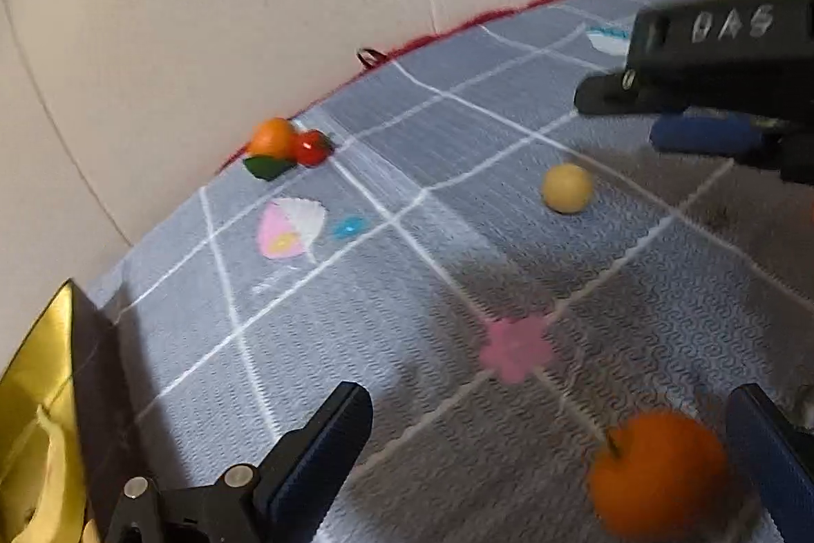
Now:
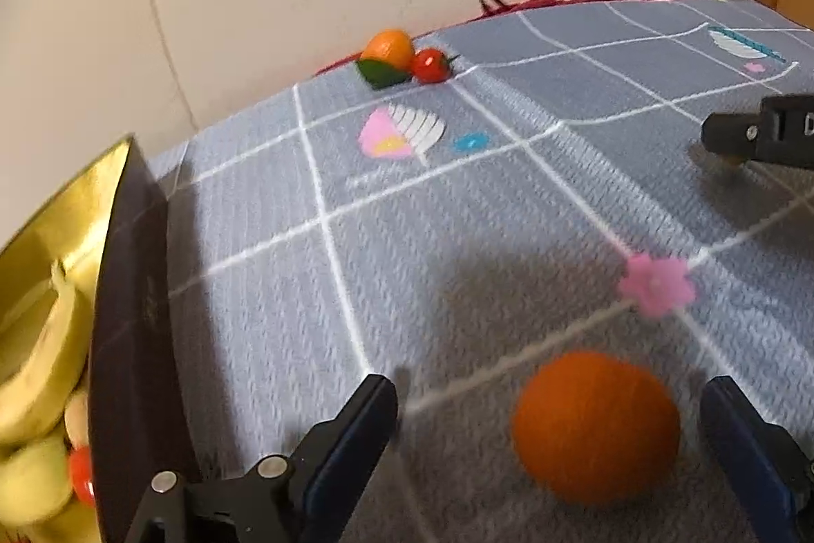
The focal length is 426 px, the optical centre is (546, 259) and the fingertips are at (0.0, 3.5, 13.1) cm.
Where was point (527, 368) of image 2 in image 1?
[409, 448]
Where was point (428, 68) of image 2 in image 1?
[308, 152]
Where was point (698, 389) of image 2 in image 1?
[559, 447]
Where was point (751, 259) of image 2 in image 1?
[612, 300]
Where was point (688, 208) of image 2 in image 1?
[548, 257]
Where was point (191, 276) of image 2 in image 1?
[149, 399]
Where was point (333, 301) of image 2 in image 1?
[256, 409]
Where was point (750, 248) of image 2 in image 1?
[613, 287]
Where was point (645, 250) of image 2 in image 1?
[504, 314]
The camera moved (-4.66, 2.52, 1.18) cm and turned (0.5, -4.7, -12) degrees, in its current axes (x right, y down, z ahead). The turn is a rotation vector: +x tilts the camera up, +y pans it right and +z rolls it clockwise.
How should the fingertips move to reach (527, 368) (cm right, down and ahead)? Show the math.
In image 1: (409, 448)
Lens distortion: too large to triangulate
Depth ~ 13.2 cm
Right of the camera = (x - centre x) * depth / focal length = (527 - 546) * 13.2 / 426 = -0.6 cm
Down from the camera = (y - centre y) * depth / focal length = (368 - 259) * 13.2 / 426 = 3.4 cm
From the fingertips = (right, down, depth) - fingertips = (-0.6, 3.4, 13.2) - (0.0, 3.5, 13.1) = (-0.6, -0.1, 0.1) cm
Would closing now pinch that exact spot? yes
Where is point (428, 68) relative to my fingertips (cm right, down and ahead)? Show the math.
In image 1: (308, 152)
Lens distortion: too large to triangulate
Depth ~ 25.8 cm
Right of the camera ~ -7.9 cm
Down from the camera ~ -12.9 cm
From the fingertips = (right, down, depth) - fingertips = (-7.9, -12.9, 25.8) - (0.0, 3.5, 13.1) = (-7.9, -16.4, 12.7) cm
Would closing now pinch that exact spot? no
